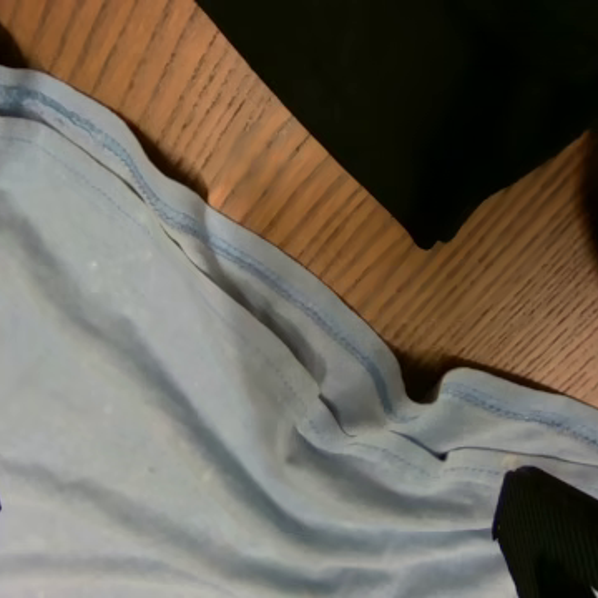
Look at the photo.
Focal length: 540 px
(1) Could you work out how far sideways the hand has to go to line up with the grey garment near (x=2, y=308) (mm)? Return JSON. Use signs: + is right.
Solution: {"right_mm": -110}
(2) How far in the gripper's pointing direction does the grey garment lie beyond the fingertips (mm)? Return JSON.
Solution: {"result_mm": 144}
